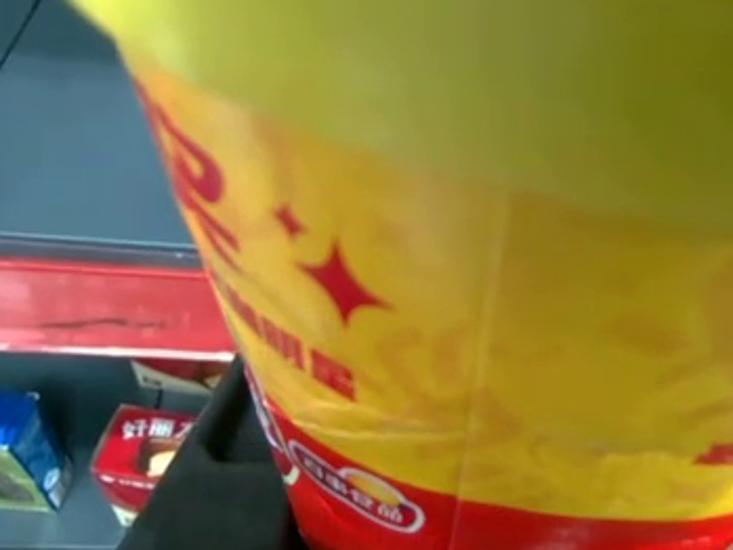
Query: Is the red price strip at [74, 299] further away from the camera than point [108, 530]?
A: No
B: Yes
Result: A: No
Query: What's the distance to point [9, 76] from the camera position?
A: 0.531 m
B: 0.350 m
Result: B: 0.350 m
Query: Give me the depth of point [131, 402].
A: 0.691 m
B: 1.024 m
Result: A: 0.691 m
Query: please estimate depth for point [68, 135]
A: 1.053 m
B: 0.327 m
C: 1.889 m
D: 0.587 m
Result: B: 0.327 m
